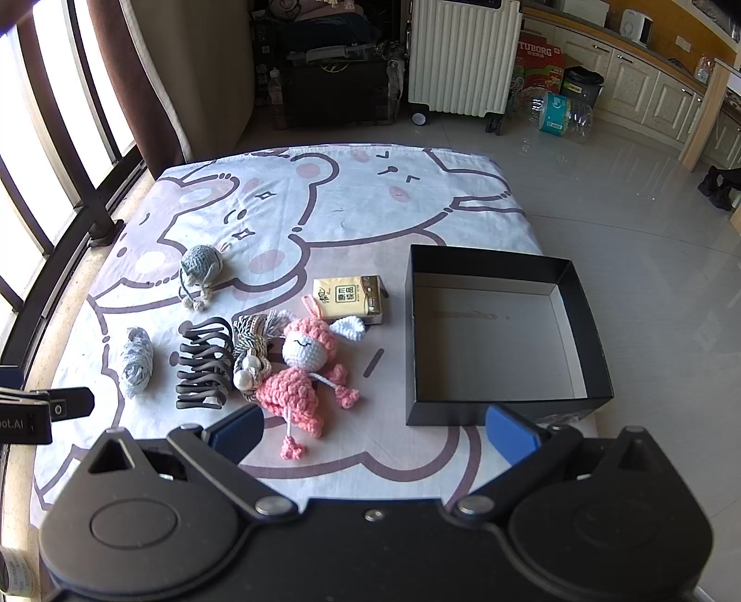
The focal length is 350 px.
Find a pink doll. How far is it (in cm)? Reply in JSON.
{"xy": [286, 393], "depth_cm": 29.6}
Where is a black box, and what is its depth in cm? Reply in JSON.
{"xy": [503, 327], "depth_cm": 38.9}
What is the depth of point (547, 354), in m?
0.371
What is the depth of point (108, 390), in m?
0.337
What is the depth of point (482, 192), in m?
0.544
